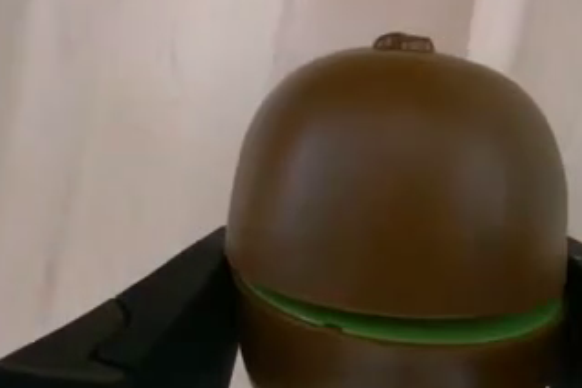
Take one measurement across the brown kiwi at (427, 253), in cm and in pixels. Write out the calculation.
Real size: about 4.6 cm
Opposite edges: (227, 253), (566, 253)
Size in the image = 566 - 227 = 339 px
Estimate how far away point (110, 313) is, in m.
0.072
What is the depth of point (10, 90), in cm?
15.2
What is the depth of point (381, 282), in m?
0.070
